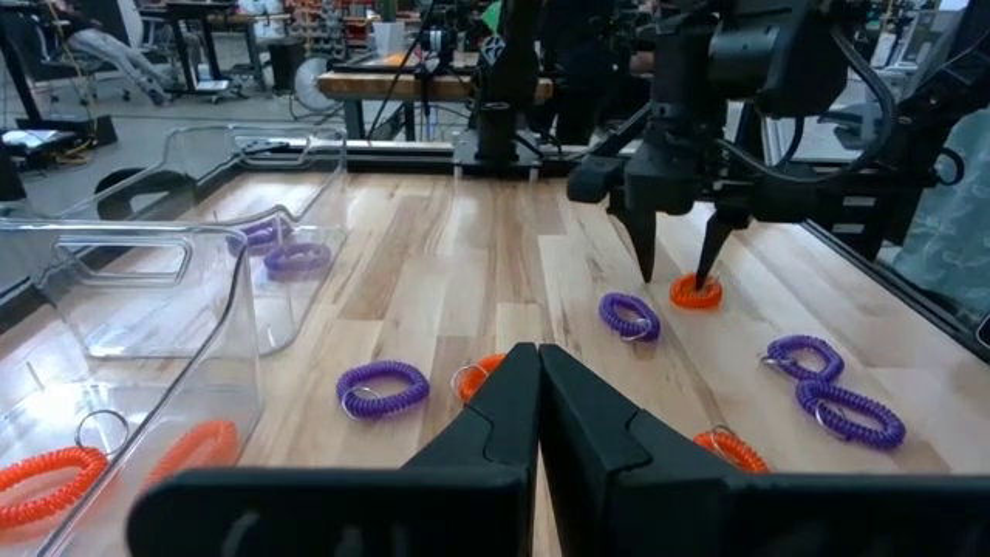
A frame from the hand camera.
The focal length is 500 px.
the purple spring keychain near [365, 409] span across = 2.0 in
